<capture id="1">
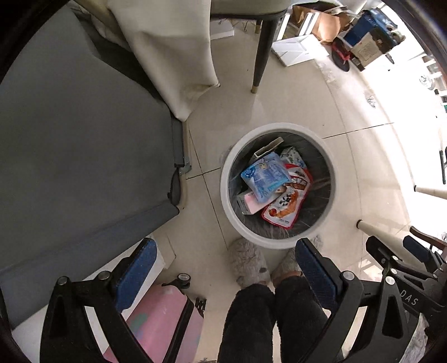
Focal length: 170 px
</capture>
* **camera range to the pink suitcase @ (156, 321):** 0.351m
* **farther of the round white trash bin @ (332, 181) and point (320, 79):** Point (320, 79)
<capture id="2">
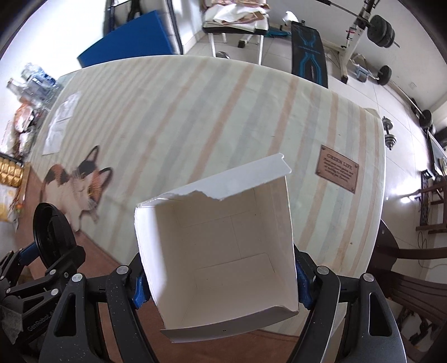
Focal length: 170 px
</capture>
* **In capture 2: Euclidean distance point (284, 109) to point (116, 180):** 0.294m
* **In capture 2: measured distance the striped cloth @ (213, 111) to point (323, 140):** 0.178m
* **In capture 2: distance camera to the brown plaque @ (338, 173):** 0.214m
